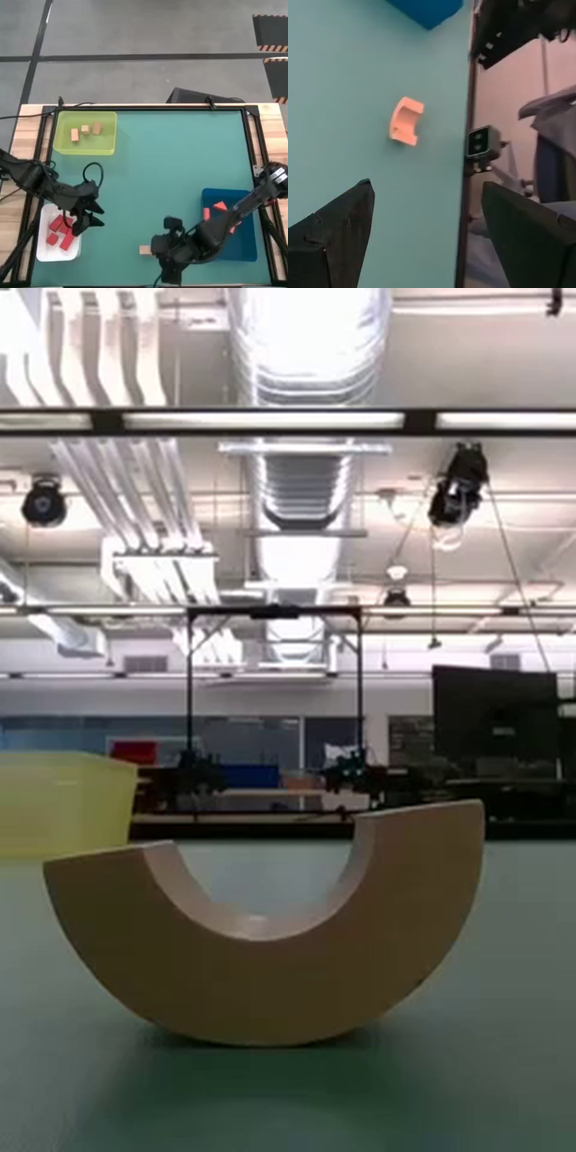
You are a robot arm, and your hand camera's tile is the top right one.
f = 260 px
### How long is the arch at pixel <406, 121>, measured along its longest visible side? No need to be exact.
approx. 59 millimeters

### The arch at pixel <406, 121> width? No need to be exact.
approx. 35 millimeters

